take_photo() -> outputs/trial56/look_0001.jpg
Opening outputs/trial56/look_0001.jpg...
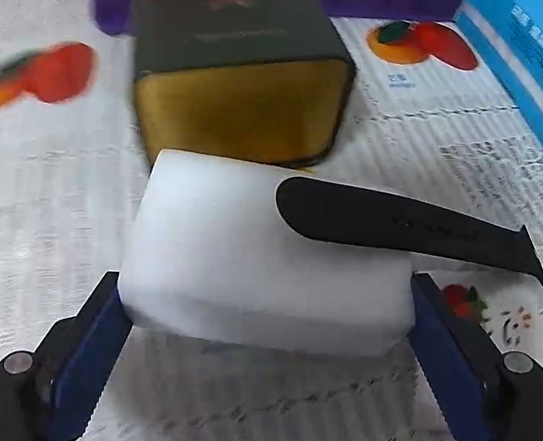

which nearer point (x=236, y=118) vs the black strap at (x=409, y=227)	The black strap at (x=409, y=227).
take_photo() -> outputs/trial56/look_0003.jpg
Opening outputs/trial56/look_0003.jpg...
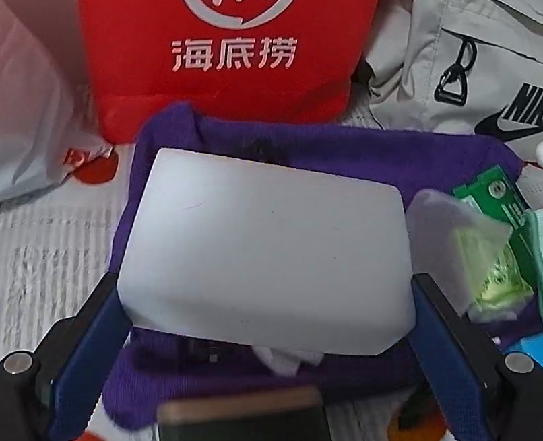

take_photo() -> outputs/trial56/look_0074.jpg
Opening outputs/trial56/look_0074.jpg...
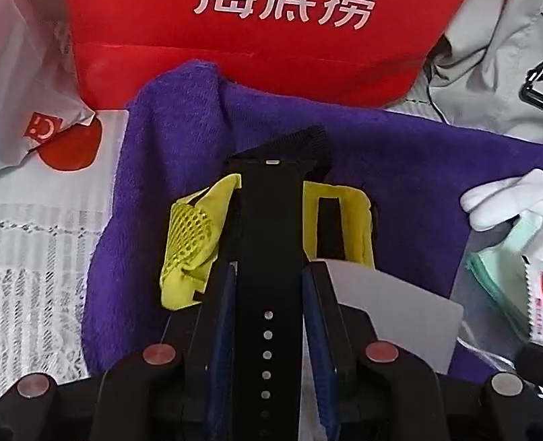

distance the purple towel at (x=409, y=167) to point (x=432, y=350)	13.6 centimetres.
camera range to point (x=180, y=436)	7.2 centimetres.
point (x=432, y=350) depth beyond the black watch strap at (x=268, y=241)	3.7 centimetres.
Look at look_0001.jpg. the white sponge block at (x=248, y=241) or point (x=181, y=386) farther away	Point (x=181, y=386).
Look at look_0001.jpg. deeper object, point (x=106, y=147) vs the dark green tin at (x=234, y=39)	Point (x=106, y=147).
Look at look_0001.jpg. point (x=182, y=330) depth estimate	11.1 centimetres.
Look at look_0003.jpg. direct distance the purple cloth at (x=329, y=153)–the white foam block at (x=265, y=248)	25.2 centimetres.
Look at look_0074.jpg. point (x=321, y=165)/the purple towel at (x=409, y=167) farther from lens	The purple towel at (x=409, y=167).
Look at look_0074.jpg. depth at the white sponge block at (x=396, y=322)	15.6 centimetres.
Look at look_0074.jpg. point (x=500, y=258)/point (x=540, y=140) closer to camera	Point (x=500, y=258).
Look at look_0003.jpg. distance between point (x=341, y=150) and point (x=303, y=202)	24.1 centimetres.
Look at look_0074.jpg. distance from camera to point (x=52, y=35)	20.7 centimetres.
